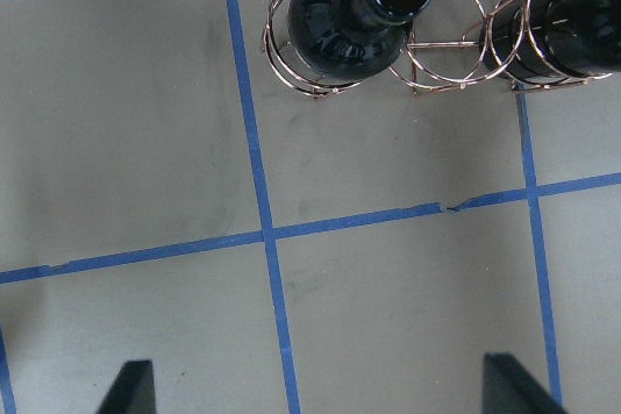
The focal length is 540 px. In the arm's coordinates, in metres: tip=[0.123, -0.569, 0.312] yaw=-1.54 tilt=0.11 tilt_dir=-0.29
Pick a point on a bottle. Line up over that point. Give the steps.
Bottle: at (354, 9)
Spot straight below the gripper: (277, 241)
Offset right in the image ≈ 0.029 m
Offset up in the image ≈ 0.134 m
Image right, in the arm's axes = (cos(yaw), sin(yaw)) = (cos(-1.54), sin(-1.54)) = (0.031, -1.000)
Image up, in the arm's axes = (-sin(yaw), cos(yaw)) = (1.000, 0.031)
Move = offset right × image right + offset up × image up = 0.029 × (0.031, -1.000) + 0.134 × (1.000, 0.031) = (0.135, -0.025) m
Target = tip + move = (0.123, -0.569) + (0.135, -0.025) = (0.258, -0.594) m
Distance to move = √(0.135² + (-0.025)²) = 0.137 m
Lined up before moving (within 0.02 m)? 0.137 ≥ 0.02, so no
